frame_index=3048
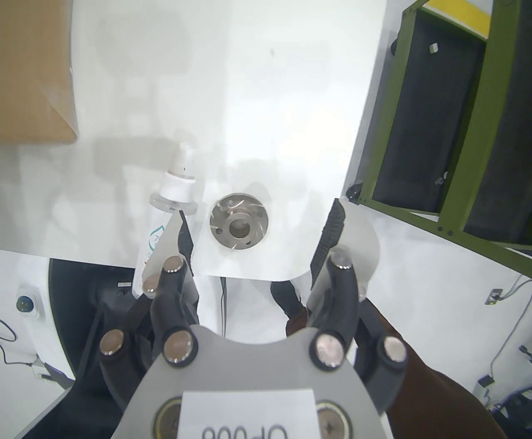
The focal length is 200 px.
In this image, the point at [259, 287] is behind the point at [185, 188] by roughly 30.7 inches.
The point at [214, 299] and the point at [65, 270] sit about 21.4 inches from each other.
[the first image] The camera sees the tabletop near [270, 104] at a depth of 6.7 inches.
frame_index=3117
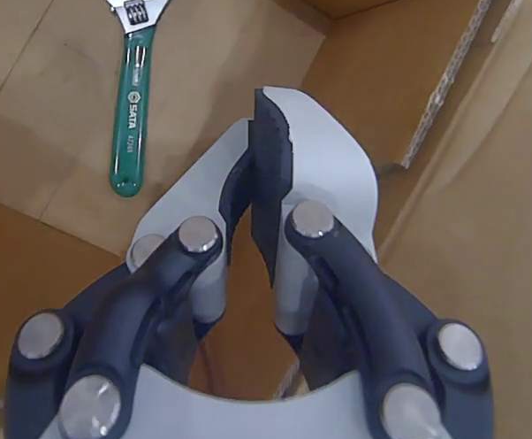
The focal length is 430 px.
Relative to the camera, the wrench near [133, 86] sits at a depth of 10.5 inches.
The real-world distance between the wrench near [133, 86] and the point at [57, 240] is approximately 4.3 inches.
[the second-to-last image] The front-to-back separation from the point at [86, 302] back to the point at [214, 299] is 11.8 inches.
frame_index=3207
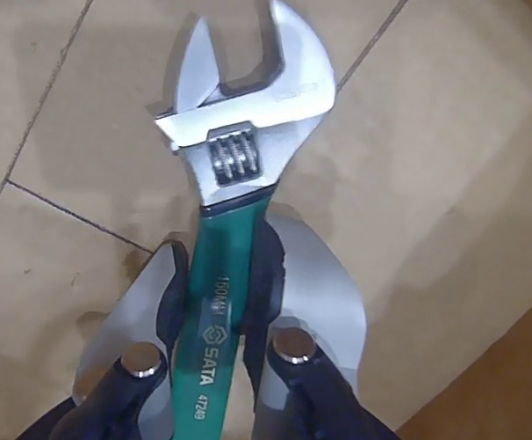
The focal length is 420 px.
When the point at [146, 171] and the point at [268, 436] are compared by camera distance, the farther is the point at [146, 171].
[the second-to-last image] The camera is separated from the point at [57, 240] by 10.9 inches.
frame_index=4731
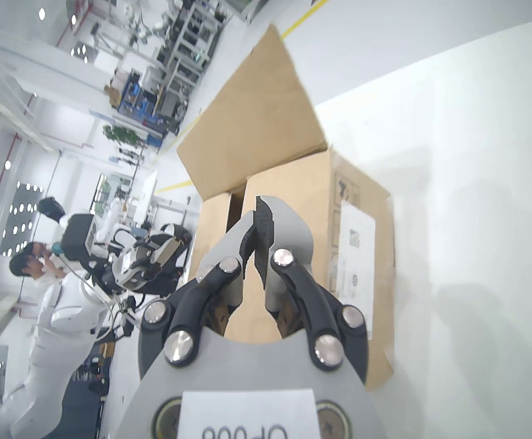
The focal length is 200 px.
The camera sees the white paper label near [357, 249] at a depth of 7.7 inches.
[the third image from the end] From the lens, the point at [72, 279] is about 9.6 inches away.
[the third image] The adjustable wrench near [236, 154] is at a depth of 4.3 inches.
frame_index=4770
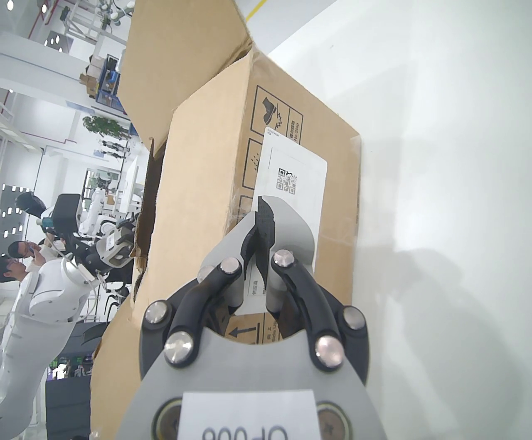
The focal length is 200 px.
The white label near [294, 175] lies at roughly 5.8 inches from the camera.
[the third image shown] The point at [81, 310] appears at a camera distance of 4.9 inches.
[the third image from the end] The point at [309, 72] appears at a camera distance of 4.1 inches.
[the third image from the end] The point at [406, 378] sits 6.3 inches from the camera.
